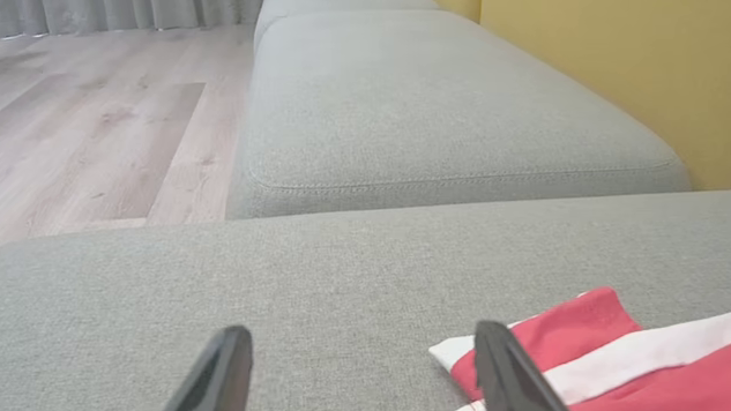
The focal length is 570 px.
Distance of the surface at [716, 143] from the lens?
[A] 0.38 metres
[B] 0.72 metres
B
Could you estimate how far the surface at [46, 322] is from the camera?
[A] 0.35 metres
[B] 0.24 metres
A
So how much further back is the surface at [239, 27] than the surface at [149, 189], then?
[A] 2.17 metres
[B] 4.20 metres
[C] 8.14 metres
A
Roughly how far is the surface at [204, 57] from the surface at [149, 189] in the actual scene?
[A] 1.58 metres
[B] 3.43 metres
A
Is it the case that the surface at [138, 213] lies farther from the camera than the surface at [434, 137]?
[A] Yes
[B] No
A
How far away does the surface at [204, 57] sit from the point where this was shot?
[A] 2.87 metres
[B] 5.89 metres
A
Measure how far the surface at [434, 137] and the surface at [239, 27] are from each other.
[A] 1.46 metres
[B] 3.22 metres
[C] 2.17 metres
B
